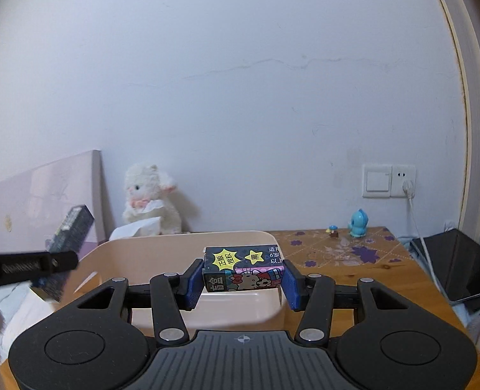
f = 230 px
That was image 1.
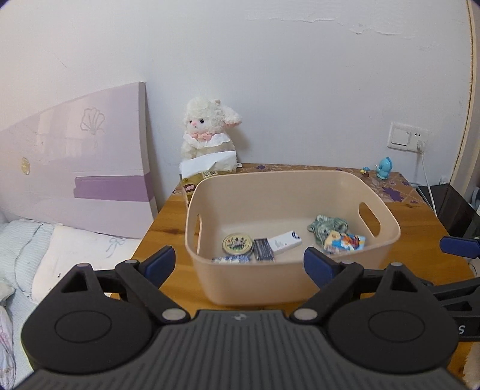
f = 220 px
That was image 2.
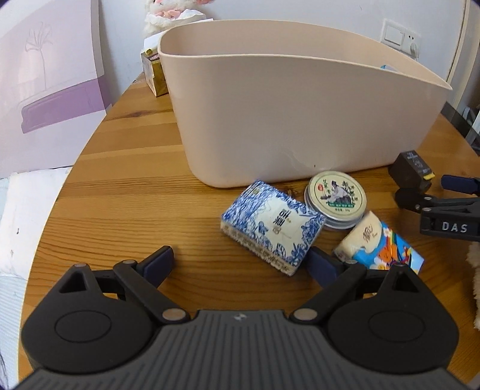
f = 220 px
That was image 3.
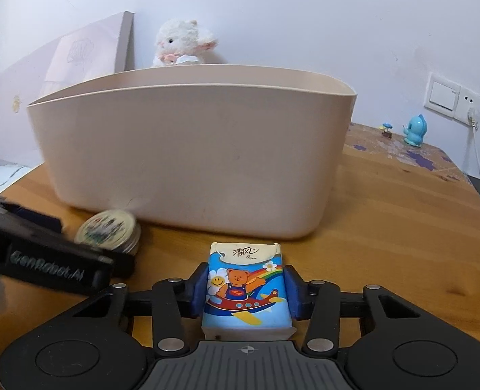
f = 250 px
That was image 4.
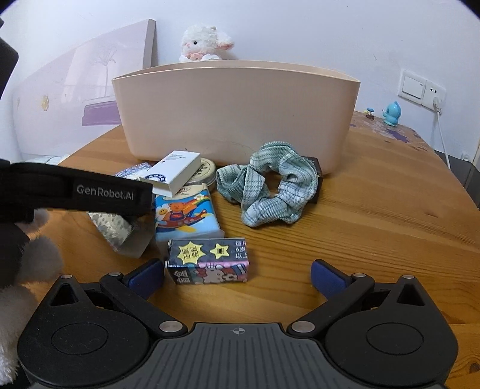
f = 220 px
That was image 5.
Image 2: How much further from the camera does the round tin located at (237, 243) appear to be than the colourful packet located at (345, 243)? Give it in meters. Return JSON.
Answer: {"result_m": 0.063}
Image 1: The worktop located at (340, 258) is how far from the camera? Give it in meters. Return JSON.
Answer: {"result_m": 0.468}
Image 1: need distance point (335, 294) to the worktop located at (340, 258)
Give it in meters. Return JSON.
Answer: {"result_m": 0.433}
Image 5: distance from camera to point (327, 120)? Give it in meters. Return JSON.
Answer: {"result_m": 0.193}
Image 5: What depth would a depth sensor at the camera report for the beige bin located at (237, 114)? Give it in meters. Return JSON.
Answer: {"result_m": 0.200}
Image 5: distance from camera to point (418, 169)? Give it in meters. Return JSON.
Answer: {"result_m": 0.295}
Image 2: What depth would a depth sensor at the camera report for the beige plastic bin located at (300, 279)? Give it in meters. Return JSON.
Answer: {"result_m": 0.250}
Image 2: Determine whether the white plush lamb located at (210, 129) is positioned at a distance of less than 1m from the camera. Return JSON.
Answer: {"result": true}
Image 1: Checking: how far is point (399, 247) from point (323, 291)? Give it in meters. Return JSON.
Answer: {"result_m": 0.522}
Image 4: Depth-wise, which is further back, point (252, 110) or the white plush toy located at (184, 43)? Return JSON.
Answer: {"result": "white plush toy located at (184, 43)"}
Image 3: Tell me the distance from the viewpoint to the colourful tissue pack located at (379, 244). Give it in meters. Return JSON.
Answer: {"result_m": 0.137}
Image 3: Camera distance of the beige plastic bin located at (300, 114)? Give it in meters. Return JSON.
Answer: {"result_m": 0.131}
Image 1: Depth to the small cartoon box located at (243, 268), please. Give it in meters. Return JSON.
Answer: {"result_m": 0.123}
